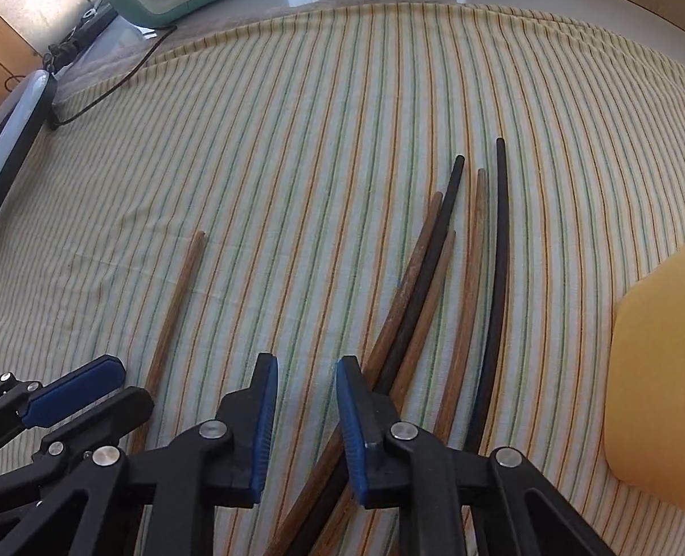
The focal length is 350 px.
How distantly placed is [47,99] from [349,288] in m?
0.325

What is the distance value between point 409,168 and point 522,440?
129 mm

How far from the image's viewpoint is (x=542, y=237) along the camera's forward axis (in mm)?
139

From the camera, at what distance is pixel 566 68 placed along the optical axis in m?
0.166

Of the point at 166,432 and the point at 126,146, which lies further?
the point at 126,146

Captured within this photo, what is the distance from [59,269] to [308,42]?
0.229 metres

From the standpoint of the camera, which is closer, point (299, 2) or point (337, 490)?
point (337, 490)

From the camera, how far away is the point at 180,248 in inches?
6.44

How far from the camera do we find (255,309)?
0.148m

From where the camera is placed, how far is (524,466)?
6.6 centimetres

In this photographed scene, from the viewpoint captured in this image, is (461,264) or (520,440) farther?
(461,264)

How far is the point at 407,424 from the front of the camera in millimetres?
84

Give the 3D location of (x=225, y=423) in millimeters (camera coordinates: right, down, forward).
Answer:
(-28, 37, 79)

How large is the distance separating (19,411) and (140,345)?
7.3 centimetres

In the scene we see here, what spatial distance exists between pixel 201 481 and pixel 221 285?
10.5 cm

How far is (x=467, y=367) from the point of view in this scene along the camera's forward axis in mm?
128

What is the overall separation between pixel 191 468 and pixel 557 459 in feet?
0.438

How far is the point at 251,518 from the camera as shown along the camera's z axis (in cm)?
11.9

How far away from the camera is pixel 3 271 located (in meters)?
0.187

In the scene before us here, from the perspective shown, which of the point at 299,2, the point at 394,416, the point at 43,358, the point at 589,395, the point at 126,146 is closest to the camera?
the point at 394,416

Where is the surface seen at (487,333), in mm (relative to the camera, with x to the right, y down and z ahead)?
(58, 22, 129)

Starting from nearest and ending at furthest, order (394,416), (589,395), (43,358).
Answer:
(394,416)
(589,395)
(43,358)

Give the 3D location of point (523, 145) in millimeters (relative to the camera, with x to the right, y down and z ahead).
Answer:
(94, -66, 154)
